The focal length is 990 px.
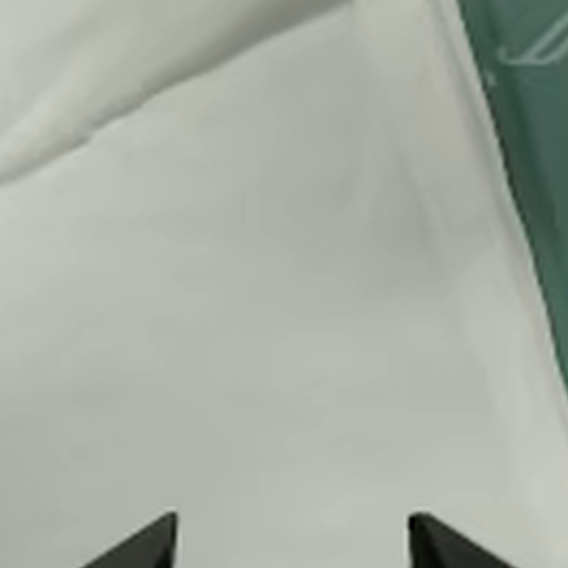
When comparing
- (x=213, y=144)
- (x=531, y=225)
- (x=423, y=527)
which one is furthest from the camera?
(x=213, y=144)

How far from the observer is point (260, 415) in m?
0.320

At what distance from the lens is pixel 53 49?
0.348 m

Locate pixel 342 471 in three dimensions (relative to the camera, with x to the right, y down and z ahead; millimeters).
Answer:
(18, 58, 302)

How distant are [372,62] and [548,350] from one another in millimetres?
90

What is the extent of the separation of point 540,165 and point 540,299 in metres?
0.033

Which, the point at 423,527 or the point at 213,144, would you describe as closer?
the point at 423,527

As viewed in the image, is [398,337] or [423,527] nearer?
[423,527]

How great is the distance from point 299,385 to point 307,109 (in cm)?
8.4

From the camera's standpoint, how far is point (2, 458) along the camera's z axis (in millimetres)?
414

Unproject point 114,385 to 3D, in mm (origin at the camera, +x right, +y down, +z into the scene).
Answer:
(-63, 38, 364)

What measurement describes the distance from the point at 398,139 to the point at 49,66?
0.144 metres

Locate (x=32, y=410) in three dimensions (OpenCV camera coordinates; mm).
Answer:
(-102, 51, 396)

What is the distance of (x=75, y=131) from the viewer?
0.350 meters

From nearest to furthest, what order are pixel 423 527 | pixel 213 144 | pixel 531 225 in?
pixel 423 527 → pixel 531 225 → pixel 213 144

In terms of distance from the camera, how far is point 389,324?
28.1 cm

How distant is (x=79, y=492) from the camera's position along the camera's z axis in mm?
388

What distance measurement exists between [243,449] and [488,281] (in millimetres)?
111

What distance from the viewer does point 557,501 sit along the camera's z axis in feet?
0.843

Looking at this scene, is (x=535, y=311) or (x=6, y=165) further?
(x=6, y=165)

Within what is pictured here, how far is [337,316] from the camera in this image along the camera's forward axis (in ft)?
0.959

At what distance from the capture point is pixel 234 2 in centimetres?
29.6

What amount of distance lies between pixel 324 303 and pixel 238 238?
0.037 meters
